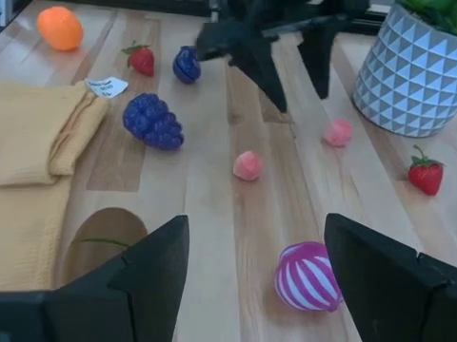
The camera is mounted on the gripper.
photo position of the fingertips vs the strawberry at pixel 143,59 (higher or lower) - lower
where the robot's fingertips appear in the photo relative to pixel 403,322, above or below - above
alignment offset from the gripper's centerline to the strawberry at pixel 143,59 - 12.0 centimeters to the left, 5.4 centimeters up
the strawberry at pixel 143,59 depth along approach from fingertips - 32.6 centimeters
